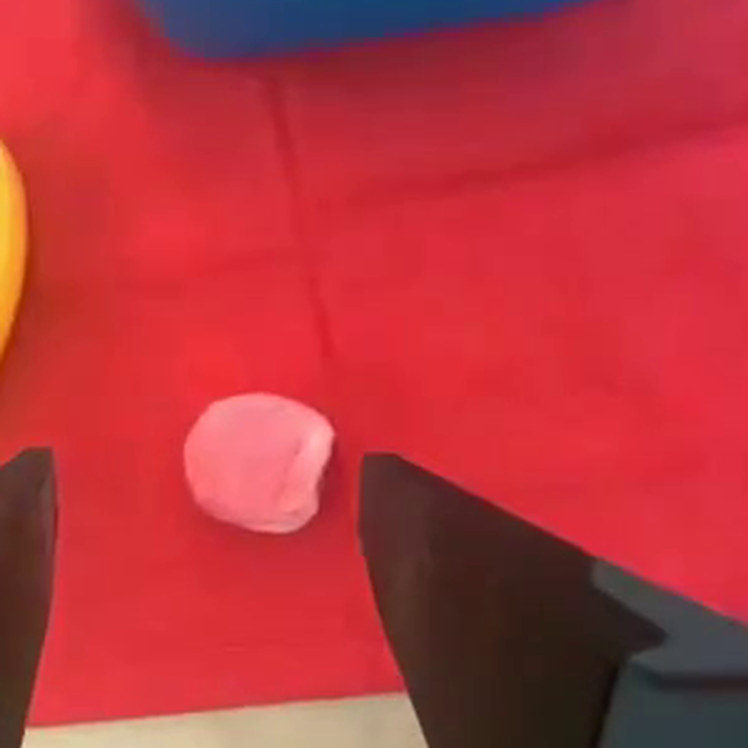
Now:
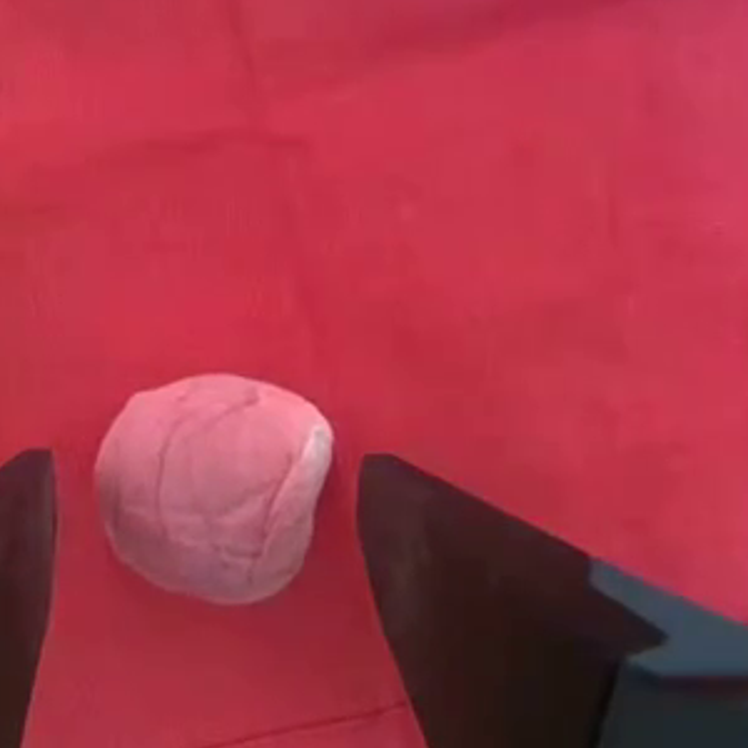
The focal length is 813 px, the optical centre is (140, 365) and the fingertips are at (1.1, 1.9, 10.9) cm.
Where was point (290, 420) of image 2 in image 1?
[302, 422]
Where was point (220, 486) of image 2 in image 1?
[258, 459]
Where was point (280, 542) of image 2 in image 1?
[293, 495]
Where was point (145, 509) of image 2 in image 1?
[213, 470]
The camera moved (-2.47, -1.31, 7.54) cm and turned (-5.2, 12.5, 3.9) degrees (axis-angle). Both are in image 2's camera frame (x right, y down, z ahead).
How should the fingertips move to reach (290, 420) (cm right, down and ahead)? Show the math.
Match in image 1: (302, 422)
Lens distortion: small
With the camera's turn undone = (302, 422) rotated by (5.2, -12.5, -3.9) degrees = (123, 343)
Parallax in x = 123 - 290 = -167 px
Pixels from centre = 123 - 140 = -17 px
Depth = (focal length × move right - pixels from centre × move ahead) / parallax = (813 × (-2.47) - (-17) × 7.54) / (-167) = (-2008.11 - (-128.18)) / (-167) = -1879.93 / (-167) = 11.3 cm
Right of the camera = (x - centre x) × depth / focal length = (290 - 140) × 11.3 / 813 = 2.1 cm
Down from the camera = (y - centre y) × depth / focal length = (420 - 365) × 11.3 / 813 = 0.8 cm
Offset = (right, down, depth) - fingertips = (2.1, 0.8, 11.3) - (1.1, 1.9, 10.9) = (1.0, -1.1, 0.4) cm
Between the fingers? maybe
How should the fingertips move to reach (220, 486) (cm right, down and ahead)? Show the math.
Match in image 1: (258, 459)
Lens distortion: small
With the camera's turn undone = (258, 459) rotated by (5.2, -12.5, -3.9) degrees = (83, 382)
Parallax in x = 83 - 220 = -137 px
Pixels from centre = 83 - 140 = -57 px
Depth = (focal length × move right - pixels from centre × move ahead) / parallax = (813 × (-2.47) - (-57) × 7.54) / (-137) = (-2008.11 - (-429.78)) / (-137) = -1578.33 / (-137) = 11.5 cm
Right of the camera = (x - centre x) × depth / focal length = (220 - 140) × 11.5 / 813 = 1.1 cm
Down from the camera = (y - centre y) × depth / focal length = (486 - 365) × 11.5 / 813 = 1.7 cm
Offset = (right, down, depth) - fingertips = (1.1, 1.7, 11.5) - (1.1, 1.9, 10.9) = (0.0, -0.2, 0.6) cm
Between the fingers? maybe
